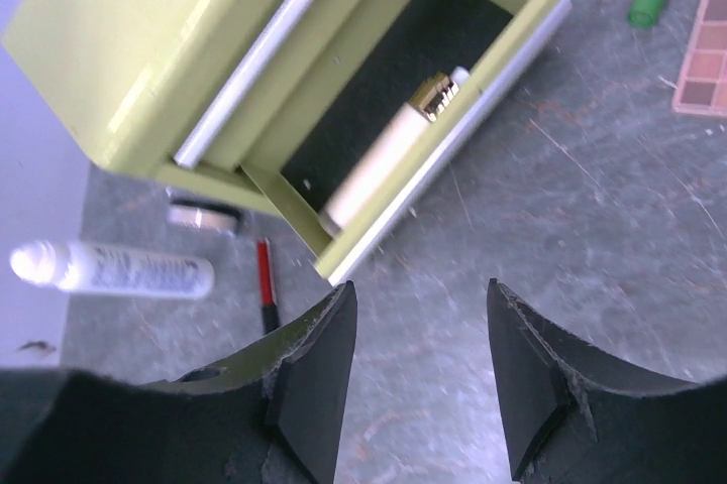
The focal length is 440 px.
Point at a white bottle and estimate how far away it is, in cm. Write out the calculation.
Position in the image: (76, 266)
Edge pixels: (110, 294), (113, 245)
Apparent size = √((113 - 110)² + (294 - 245)²) = 49 px
Real size ≈ 4.2 cm
Distance = focal length · real size / apparent size = 440 · 4.2 / 49 = 37.7 cm
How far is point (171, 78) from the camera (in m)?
0.248
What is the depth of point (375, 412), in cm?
34.6
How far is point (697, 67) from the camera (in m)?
0.280
